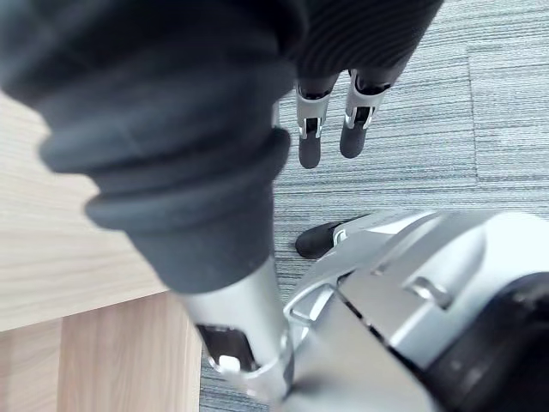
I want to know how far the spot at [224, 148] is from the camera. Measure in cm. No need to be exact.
5cm

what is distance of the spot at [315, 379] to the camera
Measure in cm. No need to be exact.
9cm

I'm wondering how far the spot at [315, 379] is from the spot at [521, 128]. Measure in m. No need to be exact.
0.66m

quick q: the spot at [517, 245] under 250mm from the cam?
yep

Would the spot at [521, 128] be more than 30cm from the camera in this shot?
yep

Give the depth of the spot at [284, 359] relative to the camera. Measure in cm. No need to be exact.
8cm

